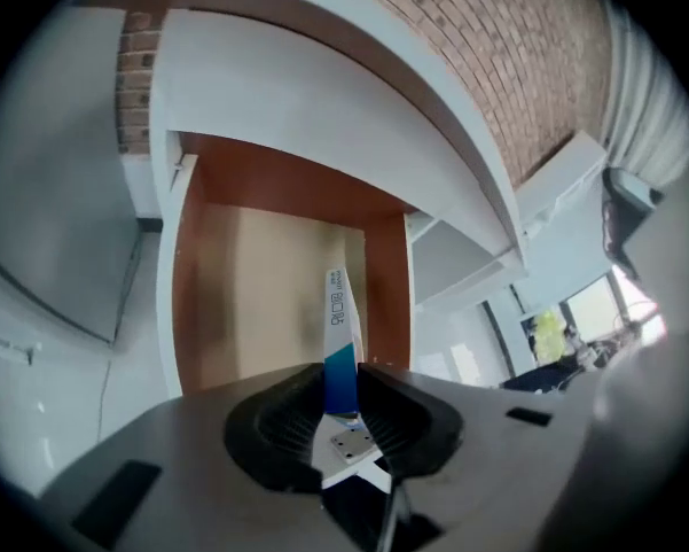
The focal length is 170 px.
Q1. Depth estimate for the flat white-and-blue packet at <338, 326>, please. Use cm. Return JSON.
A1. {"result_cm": 12.0}

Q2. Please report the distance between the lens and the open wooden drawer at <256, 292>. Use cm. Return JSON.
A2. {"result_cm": 20.4}

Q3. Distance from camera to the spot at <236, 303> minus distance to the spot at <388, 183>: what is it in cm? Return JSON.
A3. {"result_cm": 3.6}

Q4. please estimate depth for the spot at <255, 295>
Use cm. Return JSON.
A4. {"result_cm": 20.2}

